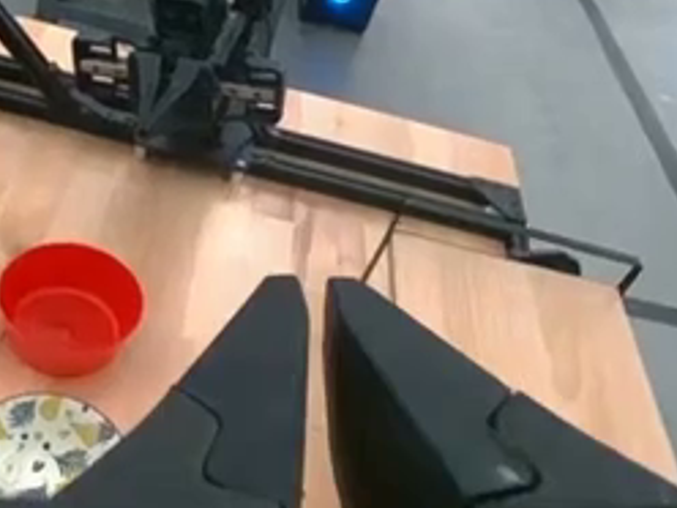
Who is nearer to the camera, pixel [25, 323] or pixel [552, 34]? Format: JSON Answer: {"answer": "pixel [25, 323]"}
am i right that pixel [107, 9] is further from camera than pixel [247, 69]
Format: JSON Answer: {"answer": true}
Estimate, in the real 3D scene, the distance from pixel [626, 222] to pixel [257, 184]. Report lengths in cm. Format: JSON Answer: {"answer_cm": 189.3}
